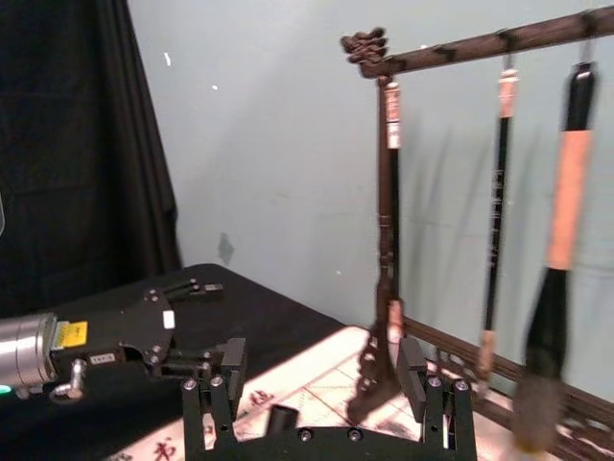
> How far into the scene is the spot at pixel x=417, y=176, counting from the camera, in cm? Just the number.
43.0
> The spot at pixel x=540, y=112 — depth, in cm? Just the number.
32.6
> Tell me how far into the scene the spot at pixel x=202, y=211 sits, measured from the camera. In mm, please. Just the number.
836
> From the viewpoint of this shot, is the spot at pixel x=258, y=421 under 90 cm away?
yes
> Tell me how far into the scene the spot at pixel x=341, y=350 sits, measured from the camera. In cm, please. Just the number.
50.0
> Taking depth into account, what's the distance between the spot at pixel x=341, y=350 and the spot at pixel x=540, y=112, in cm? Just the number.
35.1
